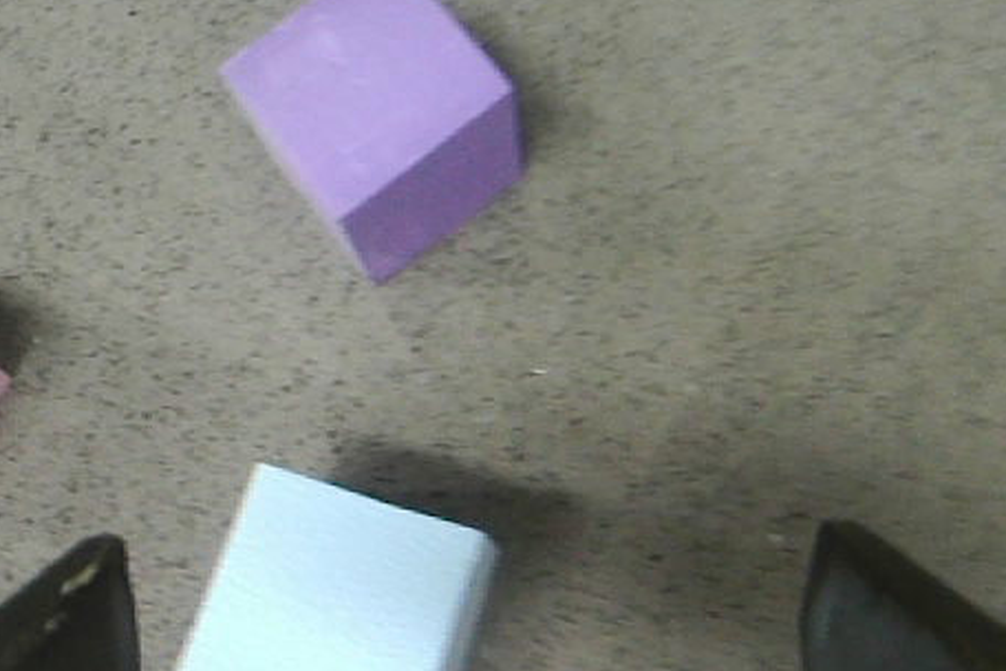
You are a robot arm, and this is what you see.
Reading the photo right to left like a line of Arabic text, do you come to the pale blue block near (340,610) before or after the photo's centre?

After.

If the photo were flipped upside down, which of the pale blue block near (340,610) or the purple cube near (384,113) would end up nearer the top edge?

The pale blue block.

